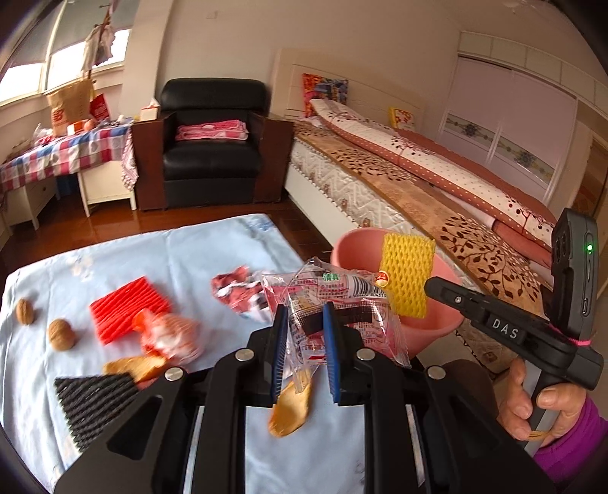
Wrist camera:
- Which has the larger distance to the camera, the surface at x=438, y=243 or the slippery plastic wrapper at x=334, y=300?
= surface at x=438, y=243
- The surface at x=284, y=402 or the surface at x=263, y=224, farther from camera?
= surface at x=263, y=224
- How much distance separates the camera from the surface at x=401, y=217? I need it in inches.
= 27.6
- Check the photo: how much farther is the surface at x=457, y=144 than the surface at x=323, y=288? I need it in inches.
= 86.8
- Is the surface at x=419, y=73 in excess of 40 inches from the lens?
= yes
- Any idea how far the slippery plastic wrapper at x=334, y=300 is from the surface at x=438, y=243? I need it in inches.
= 22.7
